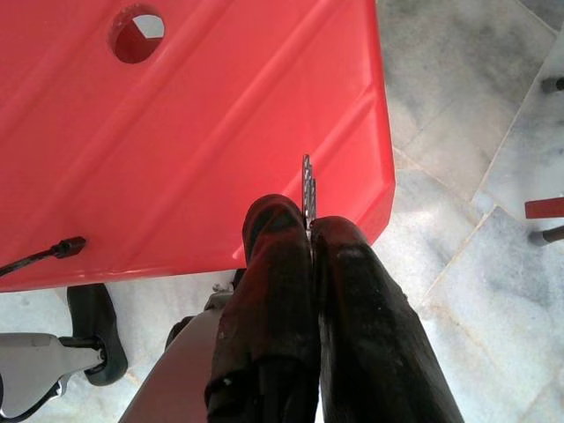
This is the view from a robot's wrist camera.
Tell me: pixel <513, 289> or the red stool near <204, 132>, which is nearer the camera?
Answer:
The red stool near <204, 132> is closest.
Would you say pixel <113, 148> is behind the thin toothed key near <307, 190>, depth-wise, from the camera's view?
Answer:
yes
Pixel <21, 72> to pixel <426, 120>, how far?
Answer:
roughly 0.588 metres
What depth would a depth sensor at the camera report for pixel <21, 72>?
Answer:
About 0.191 metres from the camera.
